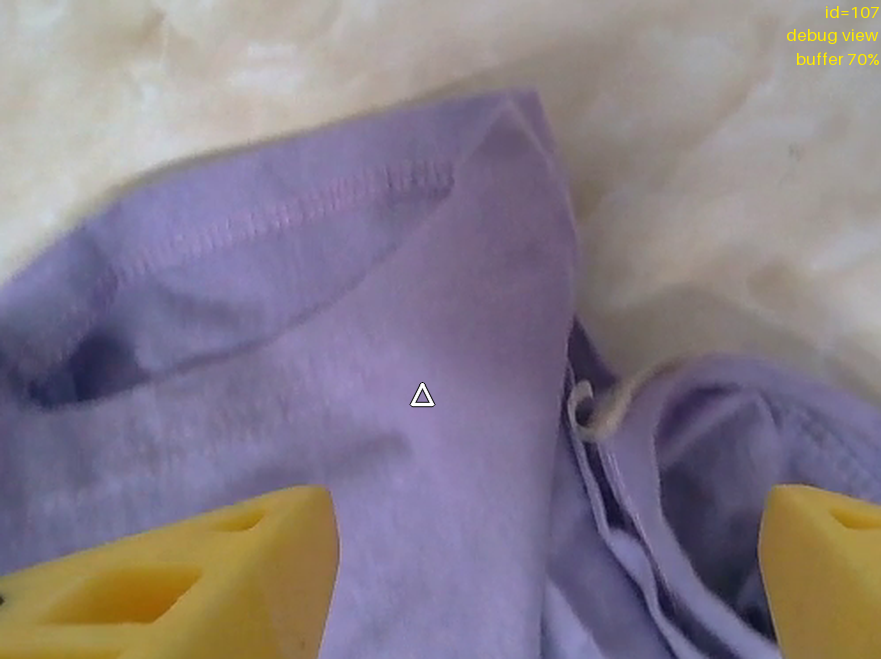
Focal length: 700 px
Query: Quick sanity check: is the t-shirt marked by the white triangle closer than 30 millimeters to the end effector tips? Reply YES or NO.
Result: NO
